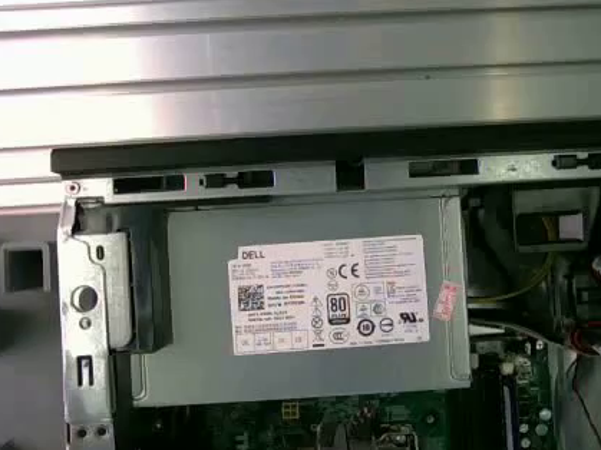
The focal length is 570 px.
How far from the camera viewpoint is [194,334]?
222 millimetres

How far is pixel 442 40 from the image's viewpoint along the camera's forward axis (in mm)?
384

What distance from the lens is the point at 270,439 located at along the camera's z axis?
36.0 centimetres

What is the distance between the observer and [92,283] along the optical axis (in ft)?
0.687

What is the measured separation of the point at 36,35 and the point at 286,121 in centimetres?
17.8

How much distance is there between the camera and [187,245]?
222mm

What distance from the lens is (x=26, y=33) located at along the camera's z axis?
38.3 centimetres

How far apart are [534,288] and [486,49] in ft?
0.539

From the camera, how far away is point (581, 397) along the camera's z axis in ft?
1.159

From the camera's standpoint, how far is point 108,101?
382 mm

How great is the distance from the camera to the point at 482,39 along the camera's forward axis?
15.10 inches

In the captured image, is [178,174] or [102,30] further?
[102,30]

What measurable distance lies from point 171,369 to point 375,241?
0.094 m

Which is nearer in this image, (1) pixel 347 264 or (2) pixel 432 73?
(1) pixel 347 264

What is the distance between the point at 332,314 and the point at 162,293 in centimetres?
6.6

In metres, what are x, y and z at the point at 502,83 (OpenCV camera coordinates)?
(0.137, -0.096, 0.383)

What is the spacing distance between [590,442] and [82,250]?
0.337 m

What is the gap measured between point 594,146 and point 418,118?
17.5cm

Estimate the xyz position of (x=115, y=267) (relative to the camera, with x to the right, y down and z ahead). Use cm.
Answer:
(-6.8, 1.6, 21.1)

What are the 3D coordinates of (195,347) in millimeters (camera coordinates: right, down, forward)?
(-41, 48, 222)
